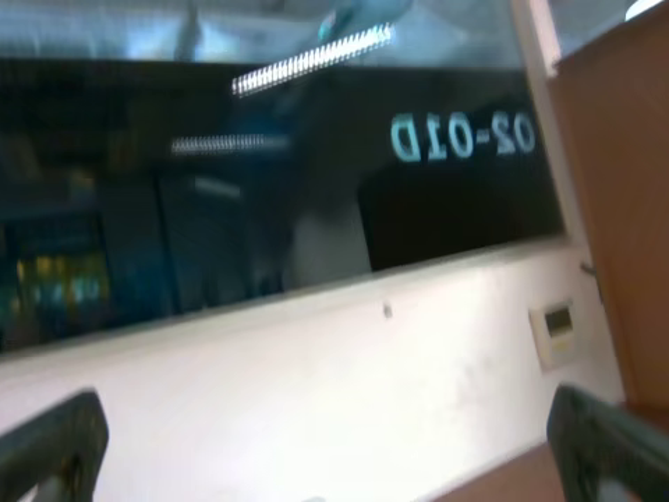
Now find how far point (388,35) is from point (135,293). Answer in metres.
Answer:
About 0.70 m, straight-line.
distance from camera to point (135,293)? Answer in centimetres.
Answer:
Its depth is about 63 cm.
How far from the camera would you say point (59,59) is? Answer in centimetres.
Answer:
I'd estimate 65 cm.
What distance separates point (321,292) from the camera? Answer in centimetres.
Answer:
Roughly 76 cm.
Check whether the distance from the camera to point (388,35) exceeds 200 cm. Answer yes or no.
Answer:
no
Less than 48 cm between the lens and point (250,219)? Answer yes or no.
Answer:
no
